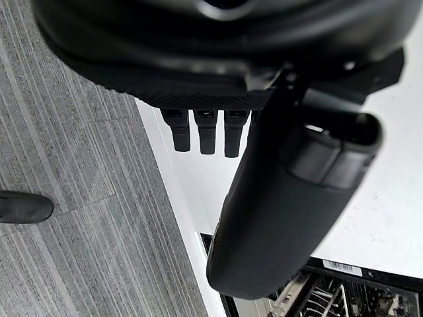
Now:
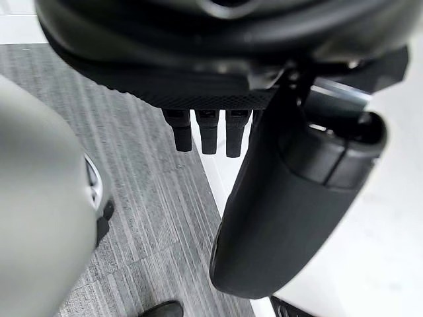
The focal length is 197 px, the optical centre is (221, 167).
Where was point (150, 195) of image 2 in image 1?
[80, 144]
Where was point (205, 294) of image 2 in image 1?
[143, 244]
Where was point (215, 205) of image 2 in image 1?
[154, 161]
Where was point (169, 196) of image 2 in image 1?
[104, 148]
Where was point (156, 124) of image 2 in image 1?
hidden
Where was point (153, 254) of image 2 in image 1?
[85, 206]
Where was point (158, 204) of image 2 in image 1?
[91, 155]
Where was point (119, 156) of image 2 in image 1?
[39, 96]
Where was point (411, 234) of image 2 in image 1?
hidden
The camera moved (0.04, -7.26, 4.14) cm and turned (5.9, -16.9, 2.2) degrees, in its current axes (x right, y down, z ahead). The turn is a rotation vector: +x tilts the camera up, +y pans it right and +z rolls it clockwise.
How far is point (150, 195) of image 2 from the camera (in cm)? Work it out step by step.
Match in image 1: (80, 144)
Lens distortion: small
Corrected for the turn = (80, 144) rotated by (-5.9, 16.9, -2.2) degrees = (155, 170)
Parallax in y = 170 - 195 = -25 px
Pixels from centre = 170 - 167 = 3 px
Depth = (focal length * move down - pixels from centre * move ahead) / parallax = (197 * (-7.26) - 3 * 4.14) / (-25) = (-1430.22 - 12.42) / (-25) = -1442.64 / (-25) = 57.7 cm
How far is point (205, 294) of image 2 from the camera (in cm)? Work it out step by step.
Match in image 1: (143, 244)
Lens distortion: small
Corrected for the turn = (143, 244) rotated by (-5.9, 16.9, -2.2) degrees = (206, 264)
Parallax in y = 264 - 294 = -30 px
Pixels from centre = 264 - 167 = 97 px
Depth = (focal length * move down - pixels from centre * move ahead) / parallax = (197 * (-7.26) - 97 * 4.14) / (-30) = (-1430.22 - 401.58) / (-30) = -1831.8 / (-30) = 61.1 cm
